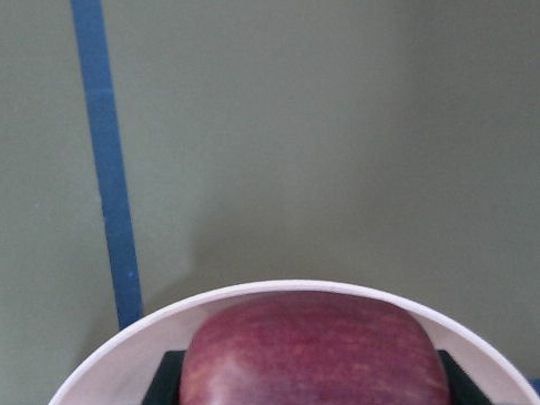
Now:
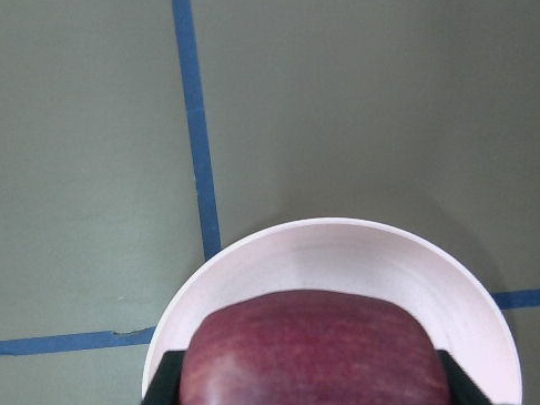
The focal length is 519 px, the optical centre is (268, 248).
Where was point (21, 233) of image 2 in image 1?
out of view
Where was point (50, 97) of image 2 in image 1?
out of view
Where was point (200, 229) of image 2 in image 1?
[110, 281]
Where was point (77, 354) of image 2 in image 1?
out of view
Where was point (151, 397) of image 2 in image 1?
on the gripper
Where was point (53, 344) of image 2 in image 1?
out of view
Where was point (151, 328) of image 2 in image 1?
out of view
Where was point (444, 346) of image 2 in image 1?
out of view
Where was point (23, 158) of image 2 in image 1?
out of view
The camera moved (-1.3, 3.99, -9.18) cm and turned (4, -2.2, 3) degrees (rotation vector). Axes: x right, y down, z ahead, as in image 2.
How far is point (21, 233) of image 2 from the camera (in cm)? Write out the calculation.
In image 1: out of view, so can't triangulate
Depth ≈ 29.3 cm
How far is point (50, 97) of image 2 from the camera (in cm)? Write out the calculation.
In image 1: out of view, so can't triangulate
Depth ≈ 27.9 cm
